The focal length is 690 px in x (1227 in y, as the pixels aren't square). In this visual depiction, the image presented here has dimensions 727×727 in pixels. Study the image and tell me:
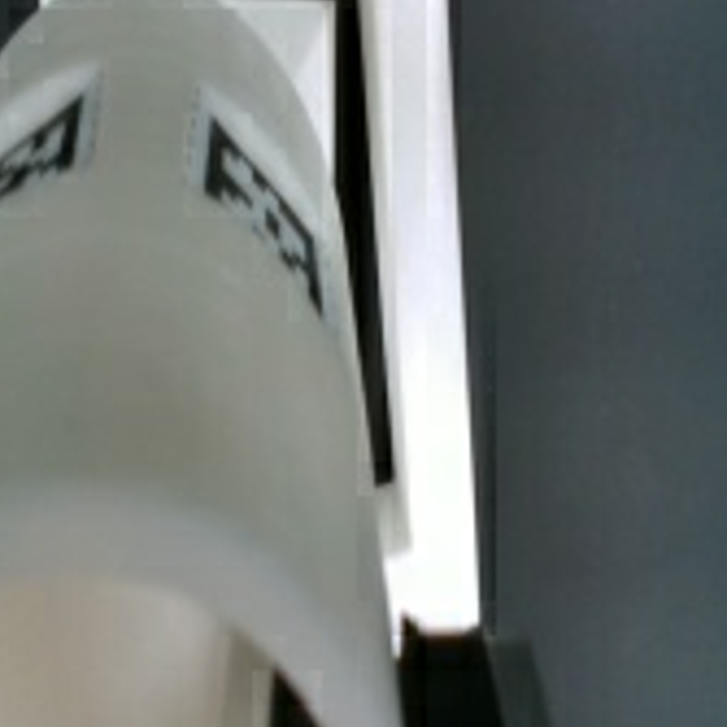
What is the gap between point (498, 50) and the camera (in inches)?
8.89

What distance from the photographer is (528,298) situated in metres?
0.24

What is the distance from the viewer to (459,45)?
0.22m

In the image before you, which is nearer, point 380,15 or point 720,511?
point 380,15

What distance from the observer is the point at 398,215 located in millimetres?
198

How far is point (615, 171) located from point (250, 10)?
5.04 inches

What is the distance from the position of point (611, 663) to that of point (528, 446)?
0.06 m

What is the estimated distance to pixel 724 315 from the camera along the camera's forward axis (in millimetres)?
255

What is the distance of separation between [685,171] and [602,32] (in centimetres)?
4.2

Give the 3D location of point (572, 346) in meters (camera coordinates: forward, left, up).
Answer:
(0.248, -0.074, 0.004)

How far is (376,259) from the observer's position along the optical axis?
230 millimetres

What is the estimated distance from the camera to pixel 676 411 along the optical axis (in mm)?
258

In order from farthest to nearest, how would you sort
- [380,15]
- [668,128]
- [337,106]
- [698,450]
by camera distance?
[698,450]
[668,128]
[337,106]
[380,15]

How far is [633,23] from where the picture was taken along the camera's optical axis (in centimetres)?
23.1

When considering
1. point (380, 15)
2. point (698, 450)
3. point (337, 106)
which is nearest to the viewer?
point (380, 15)

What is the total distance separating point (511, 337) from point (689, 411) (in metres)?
0.07

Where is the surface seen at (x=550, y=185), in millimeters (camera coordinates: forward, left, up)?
(236, -63, 34)

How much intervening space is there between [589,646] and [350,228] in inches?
5.17

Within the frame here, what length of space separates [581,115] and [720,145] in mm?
51

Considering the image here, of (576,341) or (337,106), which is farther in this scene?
(576,341)

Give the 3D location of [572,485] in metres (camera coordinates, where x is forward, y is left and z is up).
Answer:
(0.257, -0.076, -0.025)

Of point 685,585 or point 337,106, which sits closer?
point 337,106

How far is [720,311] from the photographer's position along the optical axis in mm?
254
